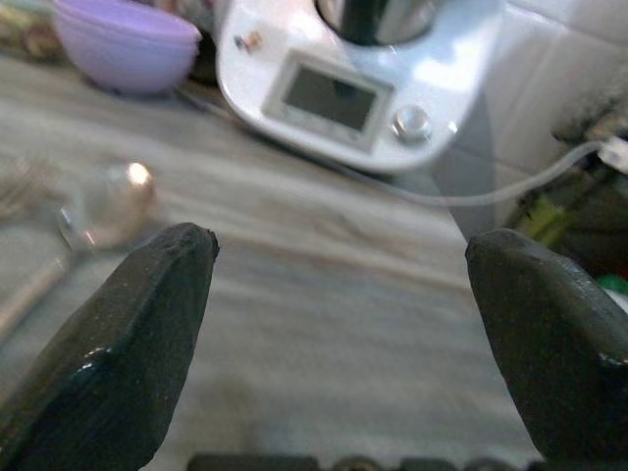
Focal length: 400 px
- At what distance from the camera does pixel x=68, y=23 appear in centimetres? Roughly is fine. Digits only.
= 36
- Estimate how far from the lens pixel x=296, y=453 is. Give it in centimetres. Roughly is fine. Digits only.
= 14
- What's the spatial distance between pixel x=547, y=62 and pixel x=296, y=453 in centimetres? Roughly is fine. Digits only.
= 75
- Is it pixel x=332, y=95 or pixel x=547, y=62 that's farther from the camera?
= pixel x=547, y=62
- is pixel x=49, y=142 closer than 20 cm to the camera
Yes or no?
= No
